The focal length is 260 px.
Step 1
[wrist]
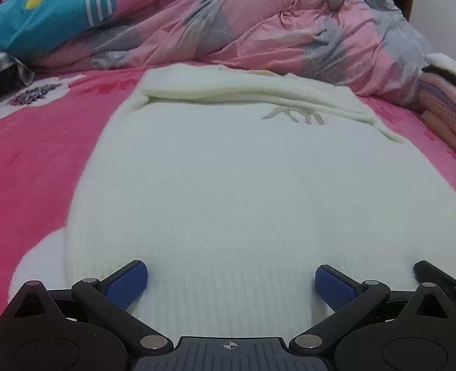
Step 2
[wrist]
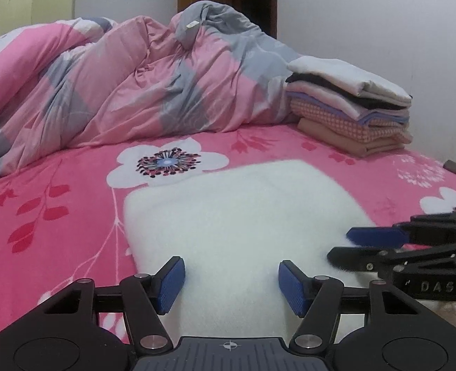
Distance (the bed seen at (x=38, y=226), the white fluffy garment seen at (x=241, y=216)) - 0.292 metres
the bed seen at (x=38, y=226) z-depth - 0.291 metres
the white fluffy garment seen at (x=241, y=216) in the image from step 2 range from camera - 0.196 metres
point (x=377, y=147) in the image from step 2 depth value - 0.530 metres
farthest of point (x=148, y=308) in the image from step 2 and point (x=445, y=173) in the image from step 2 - point (x=445, y=173) in the image from step 2
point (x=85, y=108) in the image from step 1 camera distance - 0.351 metres
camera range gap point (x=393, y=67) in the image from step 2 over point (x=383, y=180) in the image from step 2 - 0.736 metres
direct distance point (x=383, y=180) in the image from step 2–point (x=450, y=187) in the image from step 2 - 0.173 metres
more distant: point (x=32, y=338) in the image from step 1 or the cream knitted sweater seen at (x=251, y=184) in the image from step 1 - the cream knitted sweater seen at (x=251, y=184) in the image from step 1
